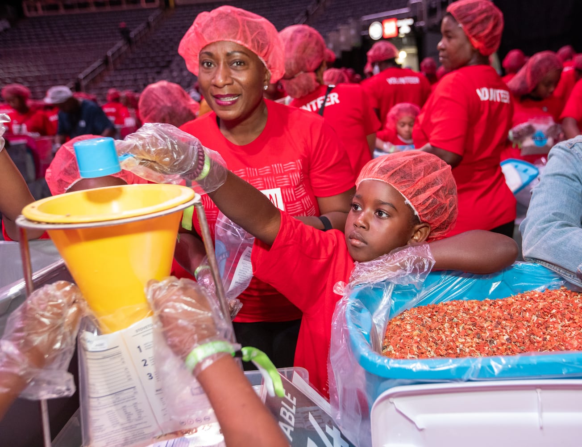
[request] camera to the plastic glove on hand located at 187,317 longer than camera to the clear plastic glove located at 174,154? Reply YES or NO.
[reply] NO
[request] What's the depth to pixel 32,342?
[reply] About 88.4 cm
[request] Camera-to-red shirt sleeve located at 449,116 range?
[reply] About 226.6 cm
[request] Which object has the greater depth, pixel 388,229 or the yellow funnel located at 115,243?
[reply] Pixel 388,229
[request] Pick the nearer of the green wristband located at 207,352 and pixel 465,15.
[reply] The green wristband located at 207,352
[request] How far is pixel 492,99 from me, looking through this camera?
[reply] About 235.4 cm
